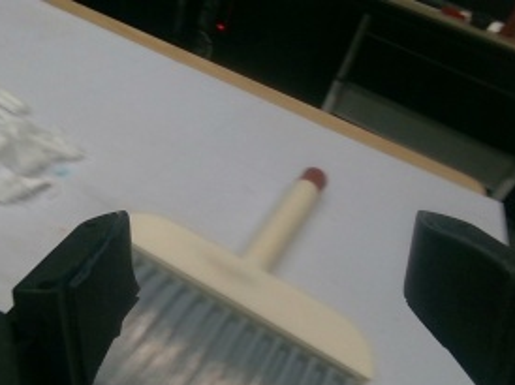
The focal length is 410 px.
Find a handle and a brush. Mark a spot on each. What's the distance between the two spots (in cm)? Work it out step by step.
Handle: at (273, 237), depth ~ 28.8 cm
Brush: at (237, 367), depth ~ 20.4 cm
Gap across the image ~ 6.7 cm
Depth gap = 28.8 - 20.4 = 8.4 cm
Straight-line distance = sqrt(gap across the image**2 + depth gap**2) = sqrt(6.7**2 + 8.4**2) = 10.7 cm
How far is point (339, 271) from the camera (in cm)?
28.4
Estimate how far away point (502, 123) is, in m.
1.385
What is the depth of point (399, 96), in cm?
152.2
